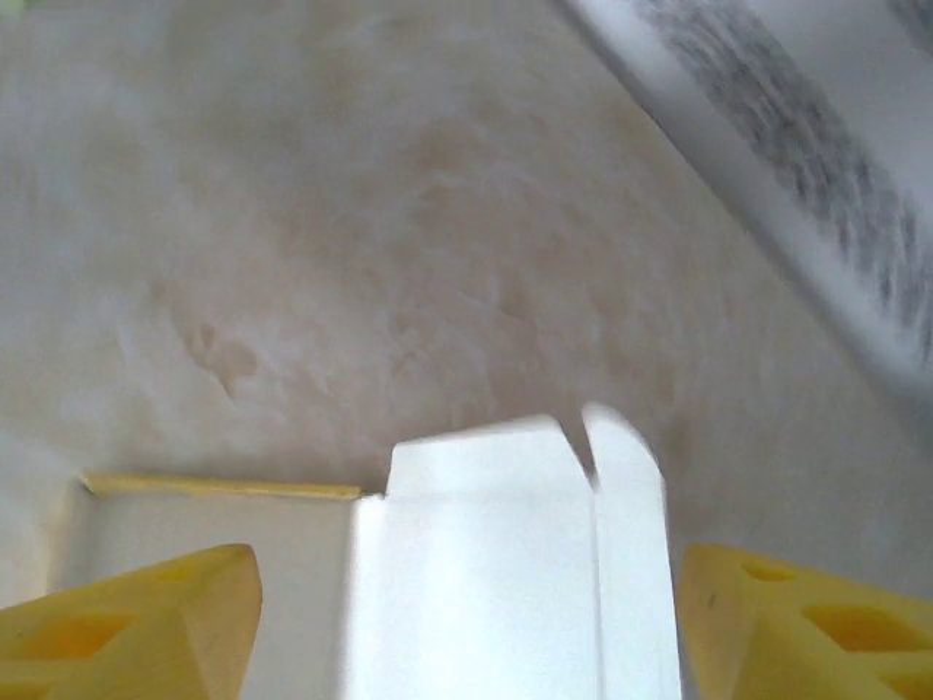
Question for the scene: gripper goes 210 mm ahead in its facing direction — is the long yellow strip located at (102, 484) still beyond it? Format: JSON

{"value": false}

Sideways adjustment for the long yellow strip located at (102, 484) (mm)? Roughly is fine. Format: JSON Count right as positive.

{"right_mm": -184}

